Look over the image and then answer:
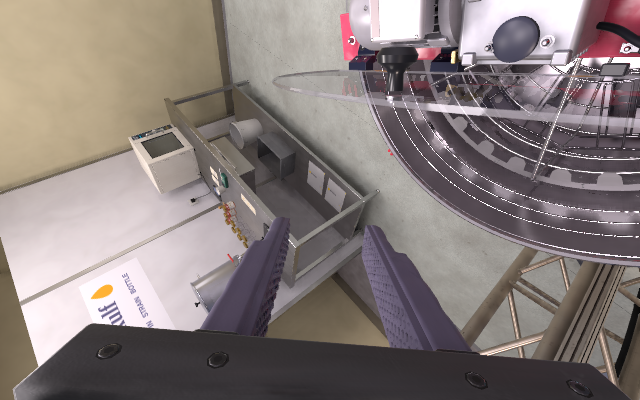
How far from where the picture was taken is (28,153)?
8.699 ft

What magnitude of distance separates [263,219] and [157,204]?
1.333m

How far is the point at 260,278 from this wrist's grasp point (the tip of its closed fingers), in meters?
0.092

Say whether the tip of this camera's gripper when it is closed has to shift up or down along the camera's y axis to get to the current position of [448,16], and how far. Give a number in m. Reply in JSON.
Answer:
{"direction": "up", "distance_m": 0.257}

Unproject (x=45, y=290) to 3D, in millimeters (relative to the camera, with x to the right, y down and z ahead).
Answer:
(-2063, 680, 2191)

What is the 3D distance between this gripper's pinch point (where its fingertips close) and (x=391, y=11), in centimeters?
33.7

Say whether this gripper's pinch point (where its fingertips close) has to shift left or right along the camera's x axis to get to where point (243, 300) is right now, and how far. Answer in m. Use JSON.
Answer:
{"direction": "left", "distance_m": 0.032}

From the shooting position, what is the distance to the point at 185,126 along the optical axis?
2603 mm

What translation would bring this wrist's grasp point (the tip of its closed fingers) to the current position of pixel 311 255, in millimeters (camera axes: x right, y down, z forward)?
(-82, 483, 2467)

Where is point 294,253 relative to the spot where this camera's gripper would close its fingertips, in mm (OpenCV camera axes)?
(-177, 336, 1769)

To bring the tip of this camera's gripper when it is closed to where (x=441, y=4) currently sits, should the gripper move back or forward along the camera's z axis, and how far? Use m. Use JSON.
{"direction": "forward", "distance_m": 0.158}

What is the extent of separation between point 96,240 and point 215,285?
130.3cm

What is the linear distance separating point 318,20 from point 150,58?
5.873ft

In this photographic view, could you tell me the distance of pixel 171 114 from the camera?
9.145 feet

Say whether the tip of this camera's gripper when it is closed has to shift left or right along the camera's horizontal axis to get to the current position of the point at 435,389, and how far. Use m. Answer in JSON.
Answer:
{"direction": "right", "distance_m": 0.020}

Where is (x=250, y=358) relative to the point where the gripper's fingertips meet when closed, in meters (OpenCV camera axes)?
(-0.020, 0.010, -0.140)

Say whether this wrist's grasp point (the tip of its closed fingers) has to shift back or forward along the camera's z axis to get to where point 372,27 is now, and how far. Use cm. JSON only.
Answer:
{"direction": "forward", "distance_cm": 20.6}

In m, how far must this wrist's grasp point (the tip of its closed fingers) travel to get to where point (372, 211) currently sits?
2.433

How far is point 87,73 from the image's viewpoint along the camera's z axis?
8.401 ft

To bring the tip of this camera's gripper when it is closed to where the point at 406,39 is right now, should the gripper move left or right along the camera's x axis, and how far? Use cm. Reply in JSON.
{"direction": "right", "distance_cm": 11.0}
